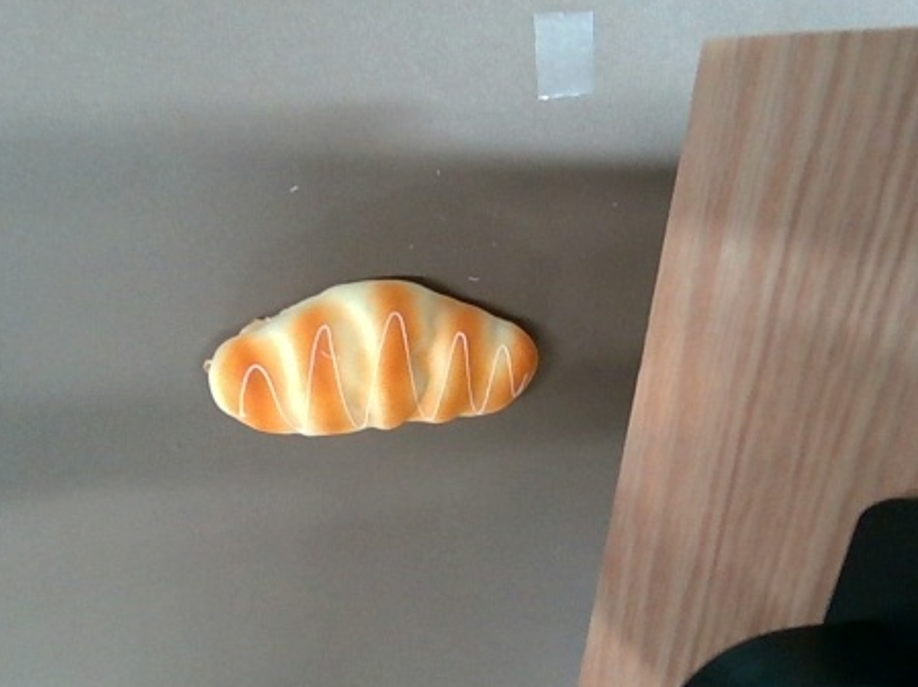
the striped orange bread roll at pixel (373,360) real width (millimeters): 60
the striped orange bread roll at pixel (373,360) longest visible dimension (millimeters): 135
the striped orange bread roll at pixel (373,360) z distance from camera (millimeters): 311
